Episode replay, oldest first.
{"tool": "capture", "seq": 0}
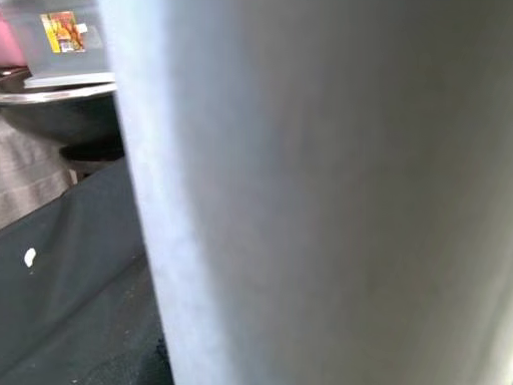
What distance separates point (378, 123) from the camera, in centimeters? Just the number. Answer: 4.5
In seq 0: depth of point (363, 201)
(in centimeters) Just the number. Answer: 4.9
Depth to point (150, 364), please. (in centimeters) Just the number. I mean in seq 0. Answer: 6.8
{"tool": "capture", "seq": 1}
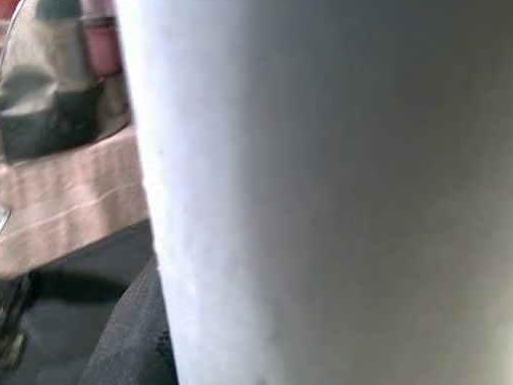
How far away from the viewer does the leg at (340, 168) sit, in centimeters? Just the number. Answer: 4.4
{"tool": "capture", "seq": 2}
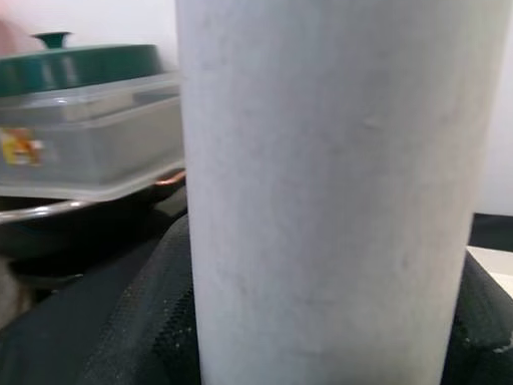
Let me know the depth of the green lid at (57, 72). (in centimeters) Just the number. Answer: 51.2
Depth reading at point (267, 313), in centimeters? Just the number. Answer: 5.5
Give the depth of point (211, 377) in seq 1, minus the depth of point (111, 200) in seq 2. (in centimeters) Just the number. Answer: -52.5
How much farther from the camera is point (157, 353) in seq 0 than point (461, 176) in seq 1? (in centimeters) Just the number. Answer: 2.4
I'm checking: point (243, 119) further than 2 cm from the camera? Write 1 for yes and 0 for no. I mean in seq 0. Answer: 1
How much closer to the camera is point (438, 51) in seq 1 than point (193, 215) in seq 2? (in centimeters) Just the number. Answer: 2.0
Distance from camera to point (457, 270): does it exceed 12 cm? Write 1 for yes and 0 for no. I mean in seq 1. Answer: 0
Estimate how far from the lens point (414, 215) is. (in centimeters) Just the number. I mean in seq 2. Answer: 5.7
